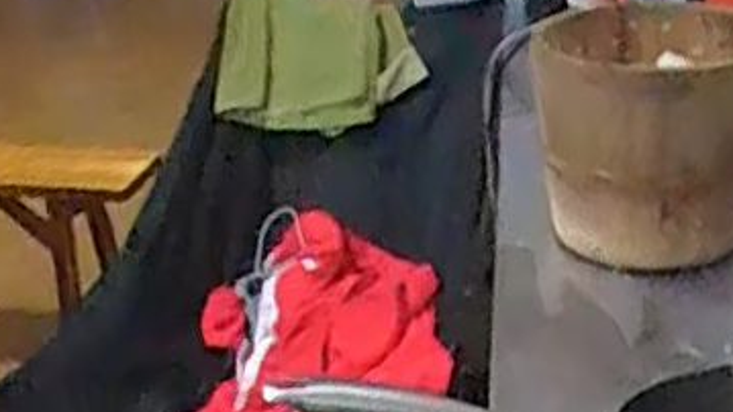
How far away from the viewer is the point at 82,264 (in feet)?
7.942

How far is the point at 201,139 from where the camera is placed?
6.479ft

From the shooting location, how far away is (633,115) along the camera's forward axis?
1039 mm

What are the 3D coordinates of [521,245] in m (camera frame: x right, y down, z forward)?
(0.143, 0.037, 1.145)

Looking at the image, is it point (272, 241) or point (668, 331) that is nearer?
point (668, 331)

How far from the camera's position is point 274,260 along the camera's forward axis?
1.797 m

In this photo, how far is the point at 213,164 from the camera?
1821 mm

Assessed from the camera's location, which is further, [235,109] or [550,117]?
[235,109]

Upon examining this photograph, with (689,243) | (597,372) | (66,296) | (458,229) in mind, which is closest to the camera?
(597,372)

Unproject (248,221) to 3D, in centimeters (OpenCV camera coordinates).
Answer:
(-17.6, 2.3, 185.7)

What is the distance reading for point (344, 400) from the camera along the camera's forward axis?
2.178ft

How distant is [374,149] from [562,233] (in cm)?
79.6

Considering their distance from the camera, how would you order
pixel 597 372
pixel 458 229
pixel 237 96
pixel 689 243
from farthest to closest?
pixel 237 96 → pixel 458 229 → pixel 689 243 → pixel 597 372

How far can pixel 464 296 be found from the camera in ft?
5.378

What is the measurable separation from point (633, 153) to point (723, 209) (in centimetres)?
10.2

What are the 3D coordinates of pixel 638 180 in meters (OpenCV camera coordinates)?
(0.237, -0.022, 1.078)

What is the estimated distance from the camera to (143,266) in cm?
191.1

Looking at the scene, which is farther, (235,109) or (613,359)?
(235,109)

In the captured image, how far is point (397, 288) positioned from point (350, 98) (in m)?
0.340

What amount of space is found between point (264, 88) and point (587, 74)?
964 millimetres

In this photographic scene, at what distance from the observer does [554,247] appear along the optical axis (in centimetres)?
113.4

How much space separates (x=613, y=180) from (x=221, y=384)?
79.7 cm

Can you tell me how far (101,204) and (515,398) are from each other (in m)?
1.390
